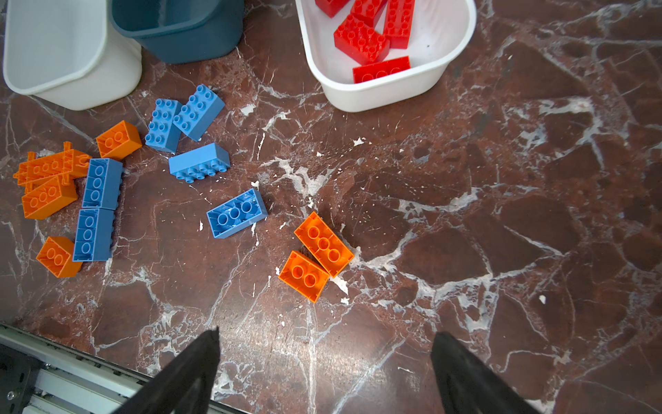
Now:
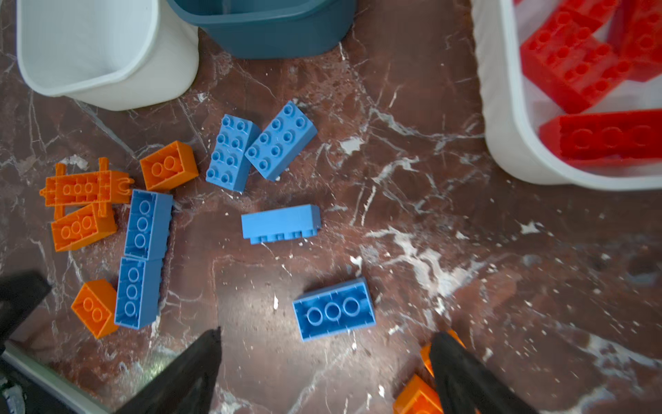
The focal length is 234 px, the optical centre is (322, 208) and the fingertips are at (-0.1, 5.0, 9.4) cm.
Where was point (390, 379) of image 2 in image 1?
[282, 260]
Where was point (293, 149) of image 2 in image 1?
[206, 114]
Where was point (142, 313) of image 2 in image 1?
[95, 249]
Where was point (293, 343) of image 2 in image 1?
[214, 252]
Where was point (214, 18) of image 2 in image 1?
[141, 32]
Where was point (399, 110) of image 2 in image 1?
[276, 84]
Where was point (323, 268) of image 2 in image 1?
[233, 194]
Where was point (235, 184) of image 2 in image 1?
[166, 143]
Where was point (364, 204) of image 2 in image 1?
[258, 145]
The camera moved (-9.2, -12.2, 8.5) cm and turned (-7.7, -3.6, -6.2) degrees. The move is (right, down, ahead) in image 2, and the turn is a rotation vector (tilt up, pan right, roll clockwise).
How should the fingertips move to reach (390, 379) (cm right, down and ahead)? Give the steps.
In image 1: (282, 260)
Lens distortion: small
Corrected for the turn = (282, 260) rotated by (7.7, 3.6, 6.2) degrees = (294, 224)
Disparity in y = 224 - 379 = -155 px
Pixels from centre = 224 - 208 = 16 px
Depth = (focal length * move down - pixels from centre * move ahead) / disparity = (234 * (-12.2) - 16 * 8.5) / (-155) = (-2854.8 - 136) / (-155) = -2990.8 / (-155) = 19.3 cm
Right of the camera ≈ 5.7 cm
Down from the camera ≈ 13.2 cm
Offset = (right, down, depth) - fingertips = (5.7, 13.2, 19.3) - (-0.1, 5.0, 9.4) = (5.8, 8.2, 9.9) cm
Is that point where the fingertips would close? no
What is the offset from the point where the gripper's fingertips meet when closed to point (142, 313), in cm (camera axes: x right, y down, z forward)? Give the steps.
In image 1: (95, 249)
Lens distortion: small
Corrected for the turn = (95, 249) rotated by (7.7, 3.6, 6.2) degrees = (122, 193)
Disparity in y = 193 - 313 = -120 px
Pixels from centre = 193 - 208 = -15 px
Depth = (focal length * move down - pixels from centre * move ahead) / disparity = (234 * (-12.2) - (-15) * 8.5) / (-120) = (-2854.8 - (-127.5)) / (-120) = -2727.3 / (-120) = 22.7 cm
Right of the camera ≈ -17.5 cm
Down from the camera ≈ 9.5 cm
Offset = (right, down, depth) - fingertips = (-17.5, 9.5, 22.7) - (-0.1, 5.0, 9.4) = (-17.4, 4.5, 13.3) cm
Is that point where the fingertips would close? no
